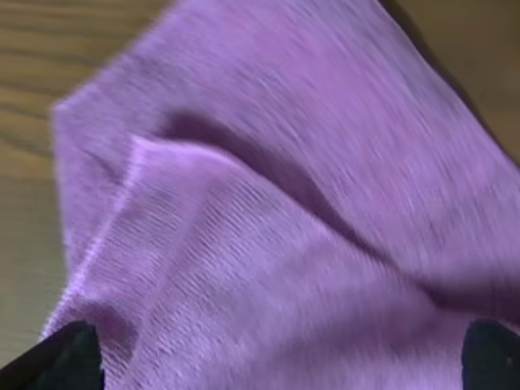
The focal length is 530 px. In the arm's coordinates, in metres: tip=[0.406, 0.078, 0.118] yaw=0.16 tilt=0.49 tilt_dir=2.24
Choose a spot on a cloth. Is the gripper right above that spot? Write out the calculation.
Cloth: pixel (306, 218)
Spot straight below the gripper: (353, 249)
Offset right in the picture ≈ -0.020 m
Offset up in the picture ≈ 0.012 m
Picture right, in the arm's axes = (cos(yaw), sin(yaw)) = (cos(0.16), sin(0.16)) = (0.987, 0.159)
Picture up, in the arm's axes = (-sin(yaw), cos(yaw)) = (-0.159, 0.987)
Move = offset right × picture right + offset up × picture up = -0.020 × (0.987, 0.159) + 0.012 × (-0.159, 0.987) = (-0.022, 0.009) m
Goal = tip + move = (0.406, 0.078) + (-0.022, 0.009) = (0.384, 0.087) m
Length of the move = √((-0.022)² + 0.009²) = 0.024 m
Lined up (within 0.02 m)? 0.024 ≥ 0.02, so no
